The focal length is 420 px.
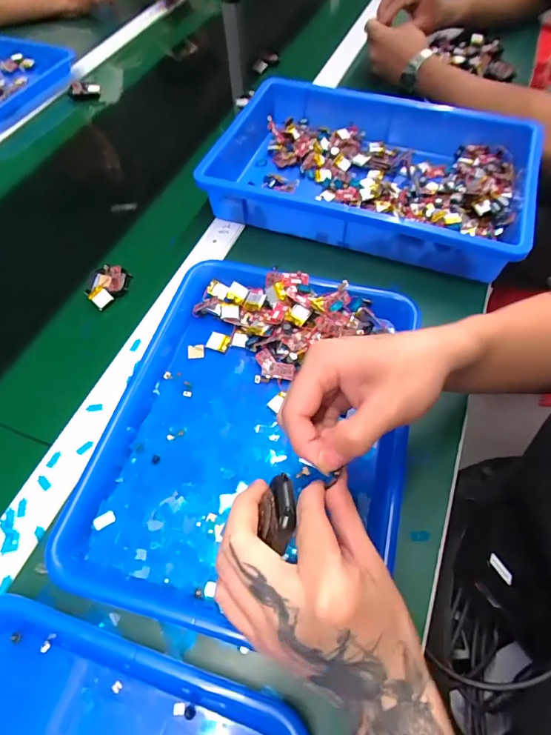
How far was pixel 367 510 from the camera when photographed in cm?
34.3

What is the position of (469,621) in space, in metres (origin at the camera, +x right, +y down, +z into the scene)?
(0.169, 0.221, 0.370)

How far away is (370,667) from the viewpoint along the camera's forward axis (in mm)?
205

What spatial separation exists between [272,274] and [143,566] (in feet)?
0.969

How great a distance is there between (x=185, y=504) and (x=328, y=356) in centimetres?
18.2

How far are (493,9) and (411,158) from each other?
1.527 feet

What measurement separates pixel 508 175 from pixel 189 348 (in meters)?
0.454

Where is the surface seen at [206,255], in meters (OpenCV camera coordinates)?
(-0.085, -0.138, 0.521)

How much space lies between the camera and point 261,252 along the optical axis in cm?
51.9

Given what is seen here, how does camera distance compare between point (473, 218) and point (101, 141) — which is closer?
point (473, 218)

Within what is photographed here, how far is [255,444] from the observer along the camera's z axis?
1.232 feet

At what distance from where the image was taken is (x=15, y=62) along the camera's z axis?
2.456 feet

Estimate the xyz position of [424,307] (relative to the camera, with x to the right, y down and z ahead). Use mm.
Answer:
(168, -67, 479)

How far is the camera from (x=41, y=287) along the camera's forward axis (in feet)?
4.097

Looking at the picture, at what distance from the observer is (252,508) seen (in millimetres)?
229

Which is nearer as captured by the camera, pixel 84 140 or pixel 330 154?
pixel 330 154

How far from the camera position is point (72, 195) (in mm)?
1201

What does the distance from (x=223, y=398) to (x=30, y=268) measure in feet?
3.547

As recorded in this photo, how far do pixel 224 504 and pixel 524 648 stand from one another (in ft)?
0.968

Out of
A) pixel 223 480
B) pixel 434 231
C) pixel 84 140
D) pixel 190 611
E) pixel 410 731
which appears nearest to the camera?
pixel 410 731

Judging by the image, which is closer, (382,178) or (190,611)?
(190,611)

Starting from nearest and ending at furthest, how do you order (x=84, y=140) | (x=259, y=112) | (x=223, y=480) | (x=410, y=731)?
(x=410, y=731), (x=223, y=480), (x=259, y=112), (x=84, y=140)

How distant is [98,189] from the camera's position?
1237 millimetres
